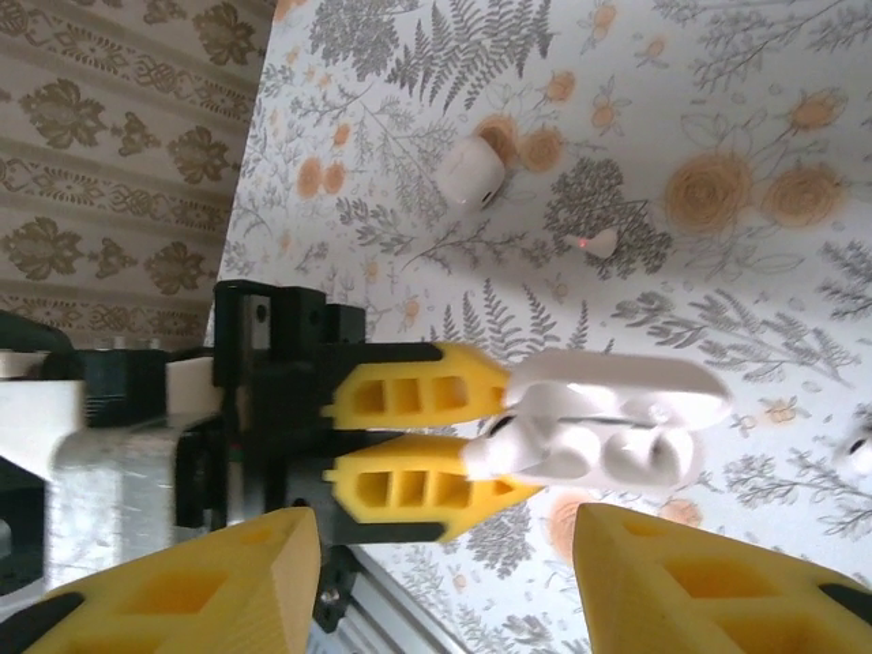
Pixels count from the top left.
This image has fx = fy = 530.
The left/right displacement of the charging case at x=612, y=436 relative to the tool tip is 2 inches to the right.
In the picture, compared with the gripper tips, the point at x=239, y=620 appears lower.
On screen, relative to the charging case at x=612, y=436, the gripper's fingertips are lower.
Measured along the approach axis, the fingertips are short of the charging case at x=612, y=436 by 2 inches.
